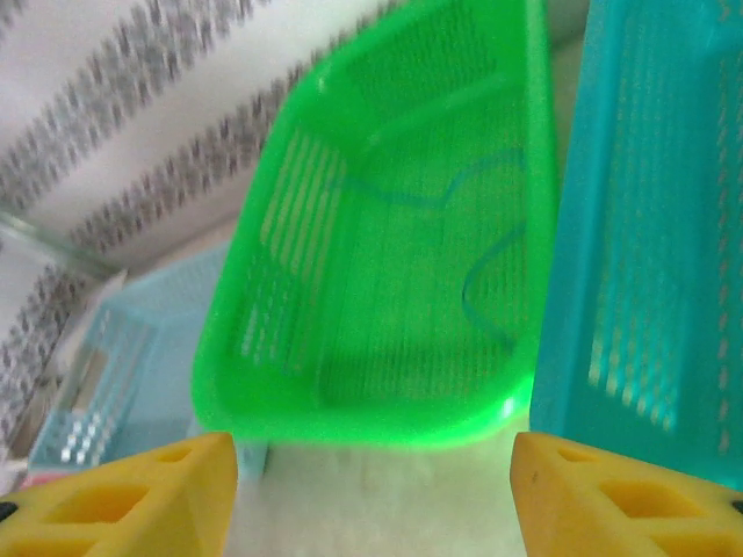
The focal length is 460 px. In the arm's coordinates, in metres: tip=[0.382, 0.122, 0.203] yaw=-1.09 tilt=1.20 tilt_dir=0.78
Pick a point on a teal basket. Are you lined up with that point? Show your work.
Teal basket: pixel (650, 232)
Going straight down, the gripper lands at: (615, 549)
Error right in the image ≈ 0.069 m
Error up in the image ≈ 0.121 m
Image right, in the arm's axes = (cos(yaw), sin(yaw)) = (cos(-1.09), sin(-1.09)) = (0.462, -0.887)
Image up, in the arm's axes = (-sin(yaw), cos(yaw)) = (0.887, 0.462)
Move = error right * image right + error up * image up = 0.069 * (0.462, -0.887) + 0.121 * (0.887, 0.462) = (0.139, -0.005) m
Target = tip + move = (0.382, 0.122) + (0.139, -0.005) = (0.521, 0.117) m
Distance to move = sqrt(0.139^2 + (-0.005)^2) = 0.139 m
Lined up (within 0.02 m)? 0.139 >= 0.02, so no
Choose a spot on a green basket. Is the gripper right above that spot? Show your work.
Green basket: pixel (383, 424)
Going straight down, the gripper lands at: (615, 549)
Error right in the image ≈ -0.064 m
Error up in the image ≈ 0.047 m
Image right, in the arm's axes = (cos(yaw), sin(yaw)) = (cos(-1.09), sin(-1.09)) = (0.462, -0.887)
Image up, in the arm's axes = (-sin(yaw), cos(yaw)) = (0.887, 0.462)
Move = error right * image right + error up * image up = -0.064 * (0.462, -0.887) + 0.047 * (0.887, 0.462) = (0.012, 0.078) m
Target = tip + move = (0.382, 0.122) + (0.012, 0.078) = (0.394, 0.200) m
Distance to move = sqrt(0.012^2 + 0.078^2) = 0.079 m
Lined up (within 0.02 m)? 0.079 >= 0.02, so no
